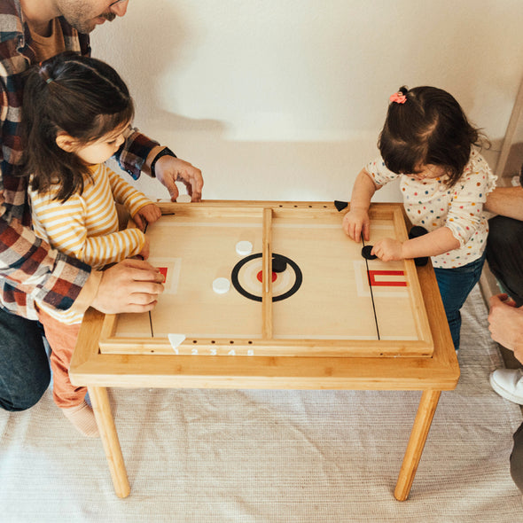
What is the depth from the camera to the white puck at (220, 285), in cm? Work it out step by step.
Edge pixels: (212, 285), (230, 285)
Actual size across the line of sight ≈ 3.6 cm
Size in pixels = 230 − 212 = 18 px
Focal length ≈ 530 px
Depth = focal length × actual size / size in pixels = 530 × 3.6 / 18 = 106.0 cm
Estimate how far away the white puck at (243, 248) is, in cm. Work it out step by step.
Edge pixels: (235, 248), (252, 248)
Actual size across the line of sight ≈ 3.6 cm
Size in pixels = 252 − 235 = 17 px
Depth = focal length × actual size / size in pixels = 530 × 3.6 / 17 = 112.2 cm
